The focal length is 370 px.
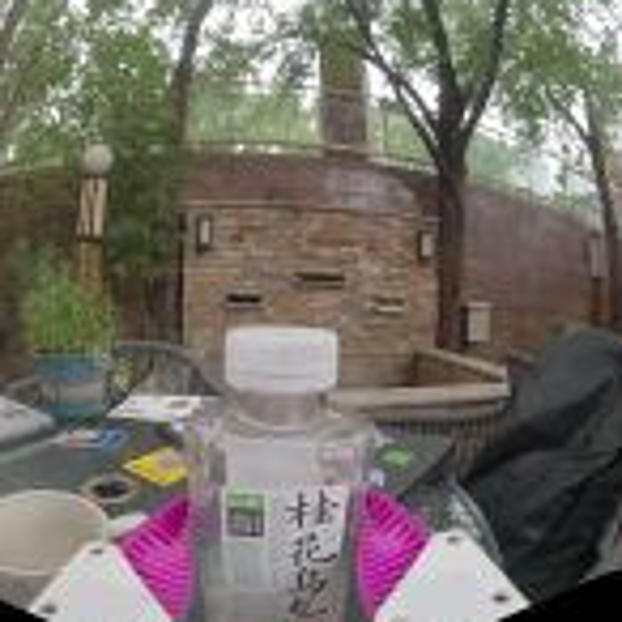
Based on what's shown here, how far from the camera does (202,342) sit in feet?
10.869

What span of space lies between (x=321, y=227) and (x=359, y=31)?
7.740ft

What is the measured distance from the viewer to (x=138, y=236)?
8.696 feet

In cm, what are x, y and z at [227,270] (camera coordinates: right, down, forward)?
(-75.4, -37.9, 334.7)

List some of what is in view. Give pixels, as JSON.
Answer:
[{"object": "water bottle", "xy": [279, 492]}, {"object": "pale cup", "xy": [31, 534]}]

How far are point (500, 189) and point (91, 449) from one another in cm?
460.8

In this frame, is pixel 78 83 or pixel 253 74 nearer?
pixel 78 83

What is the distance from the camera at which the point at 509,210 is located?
387.3 cm

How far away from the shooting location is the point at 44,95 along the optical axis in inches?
85.34

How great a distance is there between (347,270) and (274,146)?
1.408m

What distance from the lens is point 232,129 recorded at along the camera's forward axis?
3.229 meters

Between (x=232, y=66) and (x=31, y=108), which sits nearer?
(x=31, y=108)

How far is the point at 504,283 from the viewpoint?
3906 millimetres

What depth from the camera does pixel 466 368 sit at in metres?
2.477

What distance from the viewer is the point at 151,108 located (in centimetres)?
258.1

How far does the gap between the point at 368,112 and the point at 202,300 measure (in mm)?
2676

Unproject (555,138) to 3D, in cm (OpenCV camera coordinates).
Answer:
(341.5, -243.2, 378.8)

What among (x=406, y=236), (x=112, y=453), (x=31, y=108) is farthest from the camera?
(x=406, y=236)
